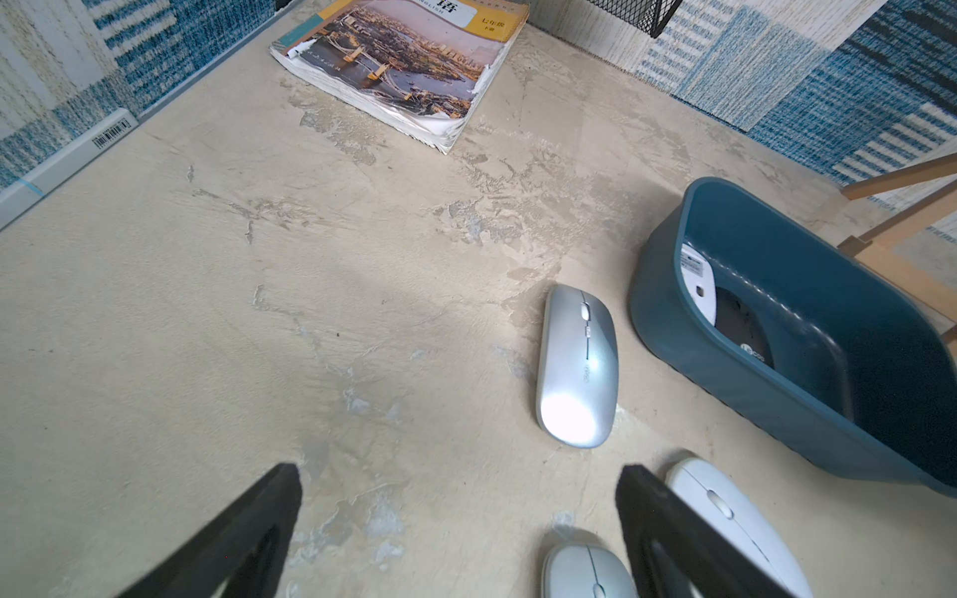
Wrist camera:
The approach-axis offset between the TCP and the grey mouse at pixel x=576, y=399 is 97 millimeters.
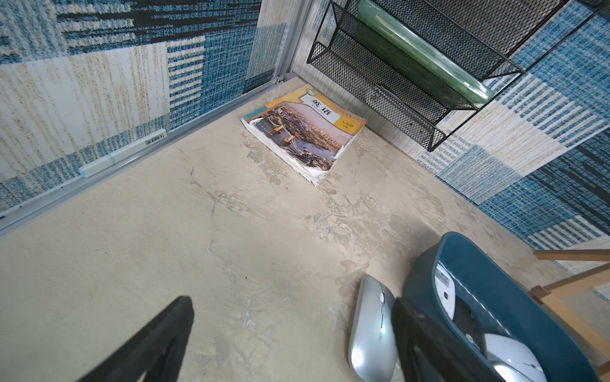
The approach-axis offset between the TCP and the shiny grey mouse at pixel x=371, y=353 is 64 millimeters.
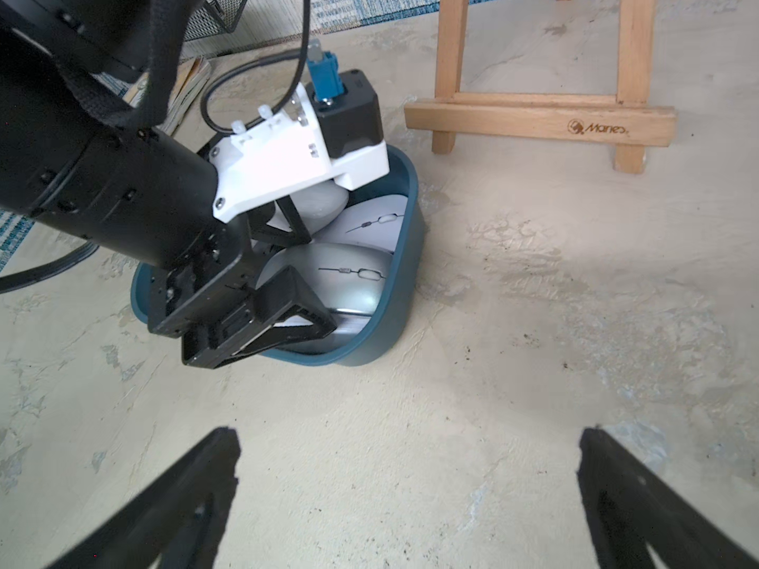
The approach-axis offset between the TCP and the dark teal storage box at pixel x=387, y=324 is 132 millimeters.
